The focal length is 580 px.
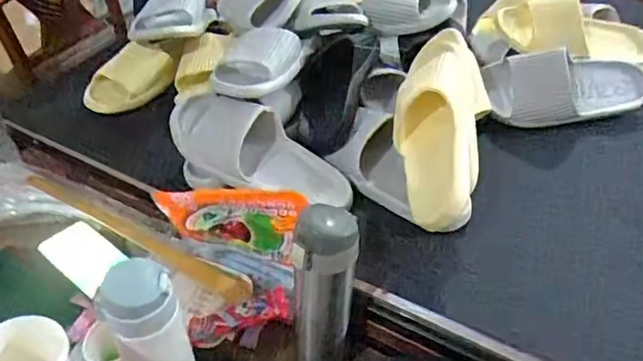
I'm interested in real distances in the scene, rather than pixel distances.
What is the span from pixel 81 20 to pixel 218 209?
140.2cm

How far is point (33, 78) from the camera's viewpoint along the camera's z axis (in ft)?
5.766

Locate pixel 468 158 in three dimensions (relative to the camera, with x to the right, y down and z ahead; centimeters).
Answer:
(18.9, -2.9, 73.2)

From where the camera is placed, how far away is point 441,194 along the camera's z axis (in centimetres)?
69.6

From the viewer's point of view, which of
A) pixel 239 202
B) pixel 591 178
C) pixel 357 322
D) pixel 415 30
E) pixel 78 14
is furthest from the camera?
pixel 78 14

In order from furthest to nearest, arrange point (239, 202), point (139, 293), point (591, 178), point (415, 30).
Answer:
point (591, 178) → point (415, 30) → point (239, 202) → point (139, 293)

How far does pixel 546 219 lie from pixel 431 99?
0.619 metres

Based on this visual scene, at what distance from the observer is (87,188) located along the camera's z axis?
88.7cm

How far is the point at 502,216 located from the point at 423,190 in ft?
1.716

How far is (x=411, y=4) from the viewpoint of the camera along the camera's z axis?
90.1cm

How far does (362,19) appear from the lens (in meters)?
0.872

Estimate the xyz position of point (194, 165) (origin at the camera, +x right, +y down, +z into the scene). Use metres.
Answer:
(-0.165, -0.020, 0.761)

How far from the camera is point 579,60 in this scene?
2.841 feet

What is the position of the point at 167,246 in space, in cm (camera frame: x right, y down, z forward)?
(-19.5, 8.3, 73.7)

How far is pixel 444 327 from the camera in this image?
2.073 ft

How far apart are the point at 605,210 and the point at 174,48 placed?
3.045ft

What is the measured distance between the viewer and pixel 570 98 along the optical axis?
0.874 m

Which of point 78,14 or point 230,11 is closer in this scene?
point 230,11

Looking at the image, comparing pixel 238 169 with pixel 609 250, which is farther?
pixel 609 250

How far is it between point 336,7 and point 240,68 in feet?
0.646

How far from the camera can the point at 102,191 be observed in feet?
2.853

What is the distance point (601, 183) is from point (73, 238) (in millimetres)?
1038

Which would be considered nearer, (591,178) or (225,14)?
(225,14)
